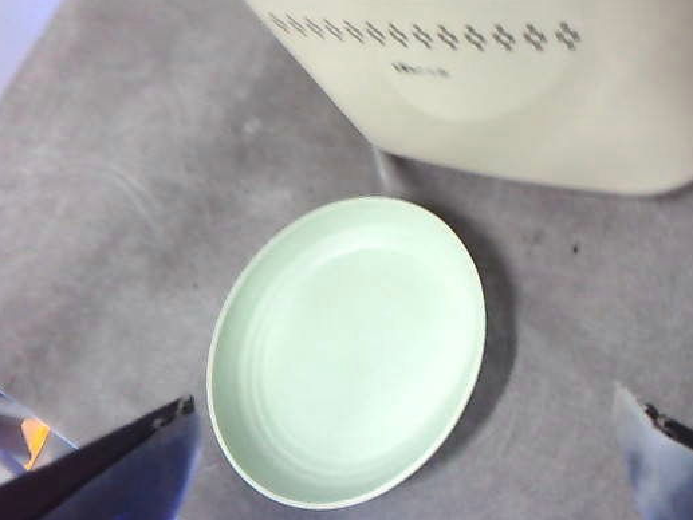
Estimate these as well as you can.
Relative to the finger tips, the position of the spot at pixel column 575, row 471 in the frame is lower.
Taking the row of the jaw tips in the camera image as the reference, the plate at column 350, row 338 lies above it.
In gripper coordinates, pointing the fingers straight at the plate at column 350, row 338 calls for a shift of 40 millimeters left and 96 millimeters down.
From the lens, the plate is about 393 millimeters away.
